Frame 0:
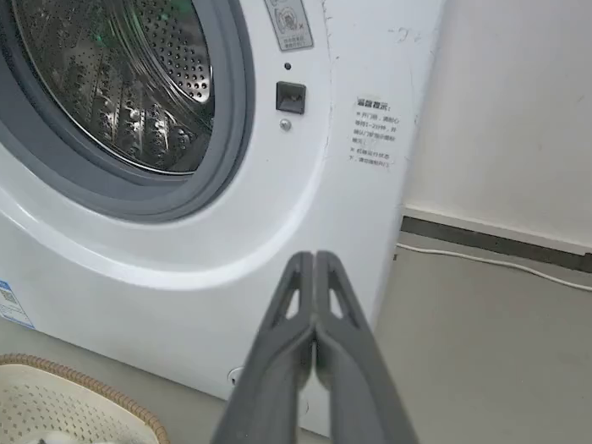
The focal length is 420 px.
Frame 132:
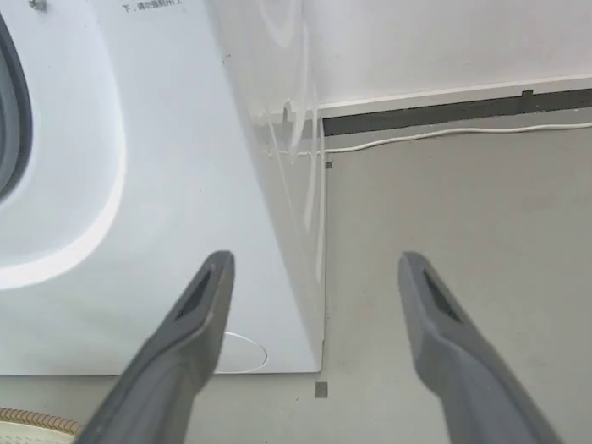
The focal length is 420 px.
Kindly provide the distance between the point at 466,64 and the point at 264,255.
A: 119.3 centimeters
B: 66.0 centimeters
B
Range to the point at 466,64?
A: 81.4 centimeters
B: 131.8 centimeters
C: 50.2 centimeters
A
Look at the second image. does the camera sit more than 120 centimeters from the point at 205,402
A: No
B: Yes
A
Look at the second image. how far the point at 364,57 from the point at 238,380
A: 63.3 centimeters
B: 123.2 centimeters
A
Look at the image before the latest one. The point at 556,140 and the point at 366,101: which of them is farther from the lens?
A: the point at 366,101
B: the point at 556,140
B
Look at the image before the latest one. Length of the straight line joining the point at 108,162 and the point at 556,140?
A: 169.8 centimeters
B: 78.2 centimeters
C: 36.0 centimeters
B
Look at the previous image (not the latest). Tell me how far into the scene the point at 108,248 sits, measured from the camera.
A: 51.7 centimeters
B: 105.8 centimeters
A
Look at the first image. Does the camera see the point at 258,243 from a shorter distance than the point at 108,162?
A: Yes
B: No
A
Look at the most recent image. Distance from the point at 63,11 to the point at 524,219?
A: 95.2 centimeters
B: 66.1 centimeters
B
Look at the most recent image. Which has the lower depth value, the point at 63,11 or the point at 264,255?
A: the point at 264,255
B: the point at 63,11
B
